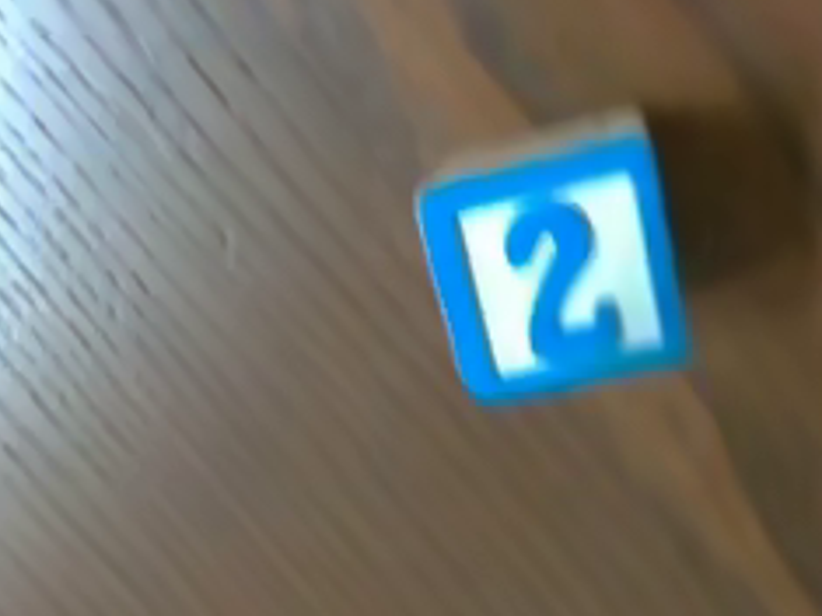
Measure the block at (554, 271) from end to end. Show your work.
Physical size ≈ 3.2 cm
Opposite edges: (526, 142), (579, 385)
Apparent size = √((579 - 526)² + (385 - 142)²) = 249 px
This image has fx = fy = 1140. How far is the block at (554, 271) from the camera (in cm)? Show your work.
Depth = focal length · physical size / apparent size = 1140 · 3.2 / 249 = 14.7 cm
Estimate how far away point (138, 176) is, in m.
0.182
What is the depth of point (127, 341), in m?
0.193
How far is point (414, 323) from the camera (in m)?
0.182
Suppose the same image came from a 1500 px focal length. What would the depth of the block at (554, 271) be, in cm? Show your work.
Depth = focal length · physical size / apparent size = 1500 · 3.2 / 249 = 19.3 cm
